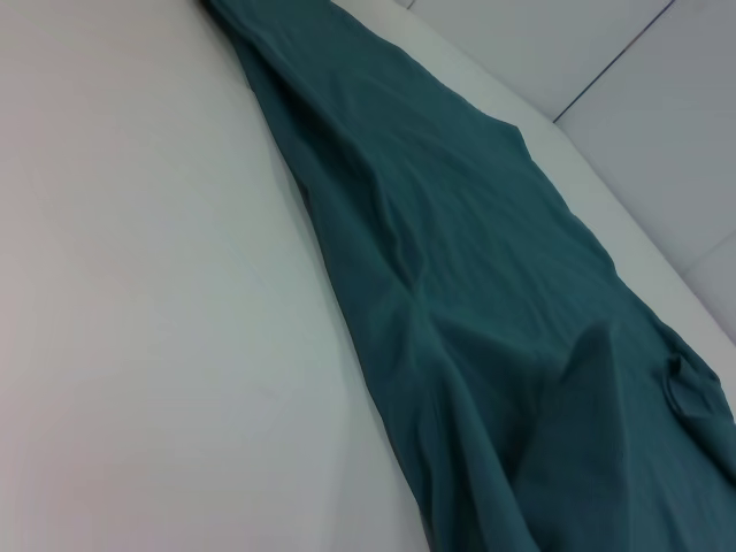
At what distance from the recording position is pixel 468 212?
1.717 feet

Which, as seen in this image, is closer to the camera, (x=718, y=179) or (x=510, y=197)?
(x=510, y=197)

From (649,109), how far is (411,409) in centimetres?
105.7

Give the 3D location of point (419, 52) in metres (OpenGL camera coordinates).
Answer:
(0.072, 0.282, -0.867)

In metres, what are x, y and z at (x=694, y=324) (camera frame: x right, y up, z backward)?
(0.397, -0.052, -0.841)

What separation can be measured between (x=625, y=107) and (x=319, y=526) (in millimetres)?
1148

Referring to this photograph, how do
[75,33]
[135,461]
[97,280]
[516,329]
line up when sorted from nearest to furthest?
1. [135,461]
2. [97,280]
3. [75,33]
4. [516,329]

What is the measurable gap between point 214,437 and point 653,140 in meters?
1.10

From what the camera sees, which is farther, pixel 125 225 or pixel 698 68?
pixel 698 68

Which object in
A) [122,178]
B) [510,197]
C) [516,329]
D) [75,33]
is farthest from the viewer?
[510,197]

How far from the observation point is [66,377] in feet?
0.61

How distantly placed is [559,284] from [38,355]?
1.419ft

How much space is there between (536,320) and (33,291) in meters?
0.32

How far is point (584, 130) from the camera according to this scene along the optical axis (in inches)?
48.79

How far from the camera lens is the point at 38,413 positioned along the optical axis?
0.17 m

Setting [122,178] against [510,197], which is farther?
[510,197]

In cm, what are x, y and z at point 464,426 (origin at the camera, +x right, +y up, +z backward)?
(3.8, -5.3, -25.6)

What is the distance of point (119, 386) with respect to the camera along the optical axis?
19.5cm

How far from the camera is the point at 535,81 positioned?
1.21 m

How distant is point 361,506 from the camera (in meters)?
0.23

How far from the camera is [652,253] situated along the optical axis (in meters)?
1.00

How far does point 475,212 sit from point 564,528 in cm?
31.5

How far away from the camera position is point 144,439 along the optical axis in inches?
7.40
